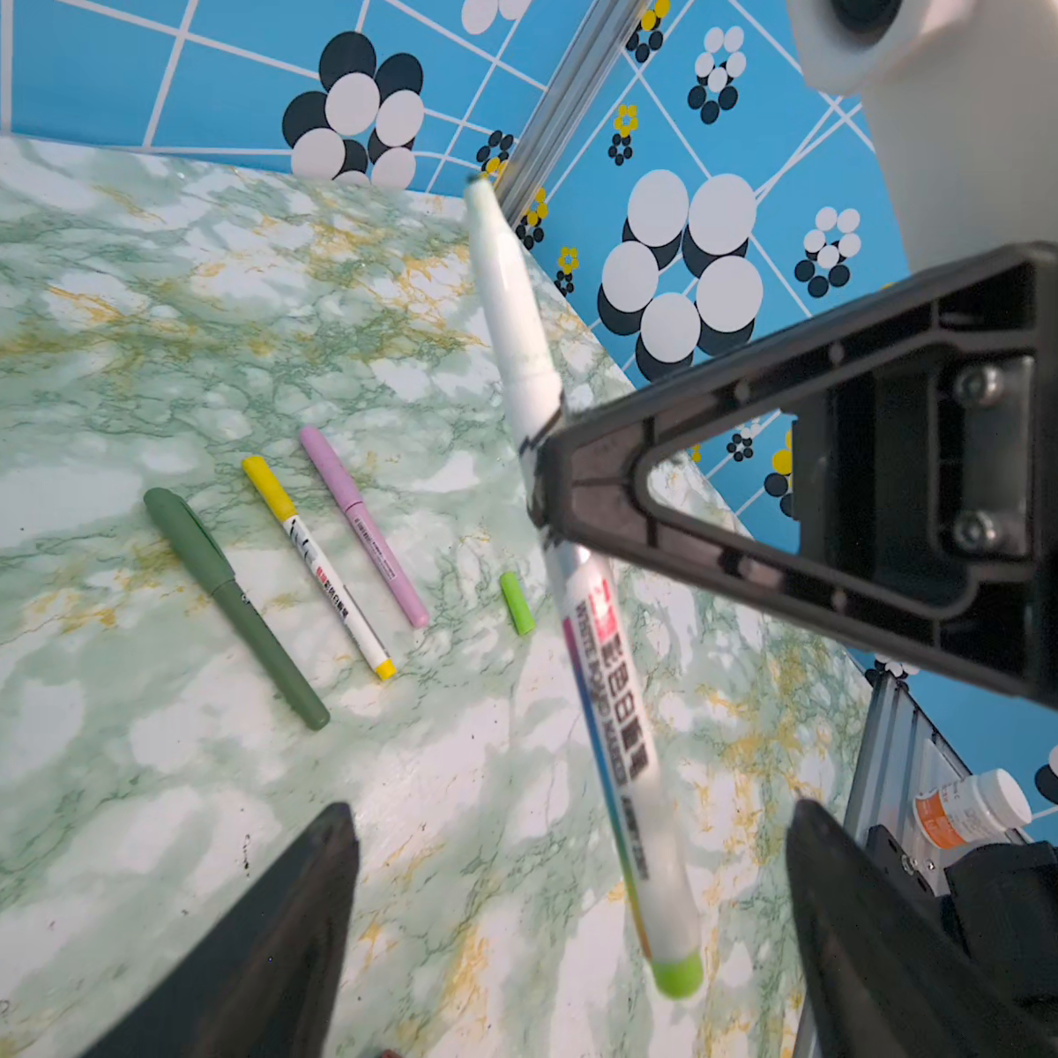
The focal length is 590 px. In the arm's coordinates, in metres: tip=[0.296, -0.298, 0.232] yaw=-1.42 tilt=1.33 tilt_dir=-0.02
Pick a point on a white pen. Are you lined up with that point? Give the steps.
White pen: at (607, 696)
Where the gripper would land if it went straight down: (225, 1023)
Gap right in the picture ≈ -0.003 m
Gap up in the picture ≈ 0.015 m
Picture right, in the arm's axes = (cos(yaw), sin(yaw)) = (cos(-1.42), sin(-1.42)) = (0.150, -0.989)
Picture up, in the arm's axes = (-sin(yaw), cos(yaw)) = (0.989, 0.150)
Move = gap right × picture right + gap up × picture up = -0.003 × (0.150, -0.989) + 0.015 × (0.989, 0.150) = (0.014, 0.005) m
Target = tip + move = (0.296, -0.298) + (0.014, 0.005) = (0.310, -0.293) m
Length of the move = √(0.014² + 0.005²) = 0.015 m
Lined up (within 0.02 m)? 0.015 < 0.02, so yes
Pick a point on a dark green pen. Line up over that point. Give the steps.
Dark green pen: at (235, 605)
Where the gripper would land if it went straight down: (225, 1023)
Gap right in the picture ≈ -0.054 m
Gap up in the picture ≈ 0.142 m
Picture right, in the arm's axes = (cos(yaw), sin(yaw)) = (cos(-1.42), sin(-1.42)) = (0.150, -0.989)
Picture up, in the arm's axes = (-sin(yaw), cos(yaw)) = (0.989, 0.150)
Move = gap right × picture right + gap up × picture up = -0.054 × (0.150, -0.989) + 0.142 × (0.989, 0.150) = (0.132, 0.075) m
Target = tip + move = (0.296, -0.298) + (0.132, 0.075) = (0.428, -0.223) m
Length of the move = √(0.132² + 0.075²) = 0.152 m
Lined up before the move (within 0.02 m)? 0.152 ≥ 0.02, so no
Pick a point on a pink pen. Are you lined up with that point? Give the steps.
Pink pen: at (364, 526)
Where the gripper would land if it went straight down: (225, 1023)
Gap right in the picture ≈ -0.008 m (measured in the arm's xy plane; from this camera angle, the point appears right of the landing spot)
Gap up in the picture ≈ 0.214 m
Picture right, in the arm's axes = (cos(yaw), sin(yaw)) = (cos(-1.42), sin(-1.42)) = (0.150, -0.989)
Picture up, in the arm's axes = (-sin(yaw), cos(yaw)) = (0.989, 0.150)
Move = gap right × picture right + gap up × picture up = -0.008 × (0.150, -0.989) + 0.214 × (0.989, 0.150) = (0.210, 0.040) m
Target = tip + move = (0.296, -0.298) + (0.210, 0.040) = (0.506, -0.258) m
Length of the move = √(0.210² + 0.040²) = 0.214 m
Lined up (within 0.02 m)? 0.214 ≥ 0.02, so no
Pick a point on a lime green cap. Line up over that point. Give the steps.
Lime green cap: at (517, 603)
Where the gripper would land if it went straight down: (225, 1023)
Gap right in the picture ≈ 0.102 m
Gap up in the picture ≈ 0.207 m
Picture right, in the arm's axes = (cos(yaw), sin(yaw)) = (cos(-1.42), sin(-1.42)) = (0.150, -0.989)
Picture up, in the arm's axes = (-sin(yaw), cos(yaw)) = (0.989, 0.150)
Move = gap right × picture right + gap up × picture up = 0.102 × (0.150, -0.989) + 0.207 × (0.989, 0.150) = (0.220, -0.070) m
Target = tip + move = (0.296, -0.298) + (0.220, -0.070) = (0.516, -0.368) m
Length of the move = √(0.220² + (-0.070)²) = 0.231 m
Lined up before the move (within 0.02 m)? 0.231 ≥ 0.02, so no
